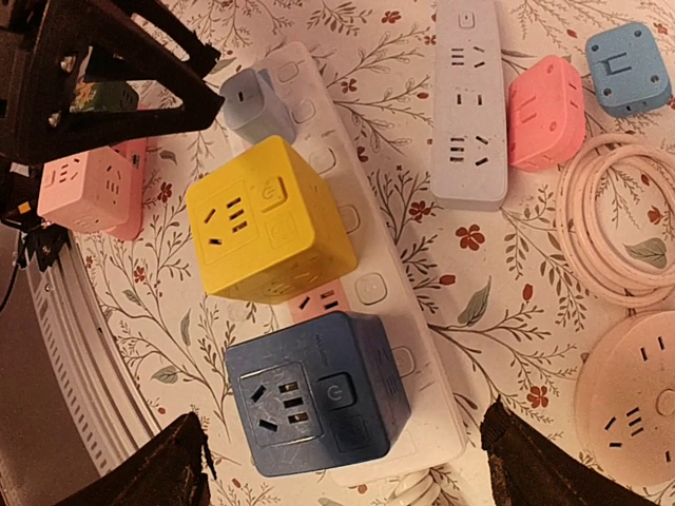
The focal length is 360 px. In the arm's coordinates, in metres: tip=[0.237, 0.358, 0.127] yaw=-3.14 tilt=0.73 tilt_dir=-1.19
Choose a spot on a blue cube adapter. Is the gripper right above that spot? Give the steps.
Blue cube adapter: pixel (317, 395)
Where the gripper would land: (370, 412)
Gap right in the image ~ -0.020 m
Gap up in the image ~ 0.006 m
Image right, in the arm's axes = (cos(yaw), sin(yaw)) = (cos(-3.14), sin(-3.14)) = (-1.000, -0.002)
Image up, in the arm's axes = (-sin(yaw), cos(yaw)) = (0.002, -1.000)
Move = gap right * image right + gap up * image up = -0.020 * (-1.000, -0.002) + 0.006 * (0.002, -1.000) = (0.020, -0.006) m
Target = tip + move = (0.237, 0.358) + (0.020, -0.006) = (0.257, 0.352) m
Distance to move = sqrt(0.020**2 + (-0.006)**2) = 0.021 m
Lined up (within 0.02 m)? 0.021 >= 0.02, so no
